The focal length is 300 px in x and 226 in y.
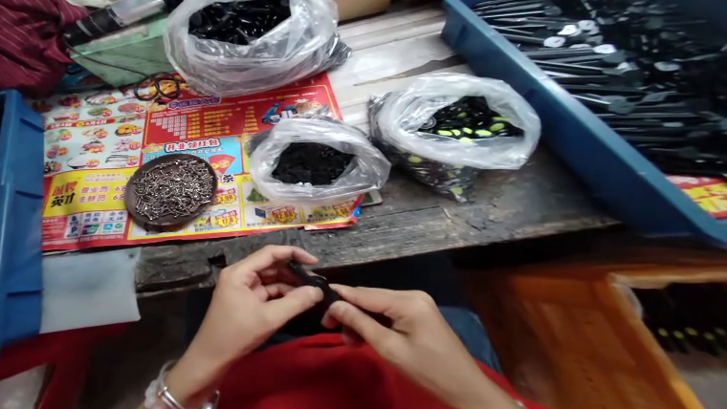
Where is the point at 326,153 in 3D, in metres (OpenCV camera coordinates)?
(-0.039, -0.076, 0.350)

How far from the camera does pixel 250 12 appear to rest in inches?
10.74

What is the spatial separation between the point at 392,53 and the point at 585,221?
35.2 cm

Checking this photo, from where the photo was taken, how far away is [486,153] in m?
0.351

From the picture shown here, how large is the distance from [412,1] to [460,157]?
40.4cm

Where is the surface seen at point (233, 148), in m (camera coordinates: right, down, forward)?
(-0.166, -0.092, 0.366)

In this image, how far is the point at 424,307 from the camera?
0.276 metres

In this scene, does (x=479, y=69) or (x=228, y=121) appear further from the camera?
(x=479, y=69)

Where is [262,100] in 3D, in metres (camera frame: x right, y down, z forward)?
(-0.137, -0.196, 0.391)

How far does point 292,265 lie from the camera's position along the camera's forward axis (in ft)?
0.972

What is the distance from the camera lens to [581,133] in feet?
1.171

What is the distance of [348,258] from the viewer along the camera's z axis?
35.3 cm

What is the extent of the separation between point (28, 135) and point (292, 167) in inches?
14.94

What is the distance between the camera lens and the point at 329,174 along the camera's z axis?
35.1 centimetres

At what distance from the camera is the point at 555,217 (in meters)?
0.394

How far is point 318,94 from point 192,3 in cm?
22.6

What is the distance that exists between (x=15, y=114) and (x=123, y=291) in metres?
0.332

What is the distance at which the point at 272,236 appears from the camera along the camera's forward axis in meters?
0.328

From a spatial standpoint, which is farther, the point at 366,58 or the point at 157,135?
the point at 366,58

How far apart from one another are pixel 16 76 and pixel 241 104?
32.4 cm

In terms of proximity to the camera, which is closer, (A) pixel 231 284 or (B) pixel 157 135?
(A) pixel 231 284
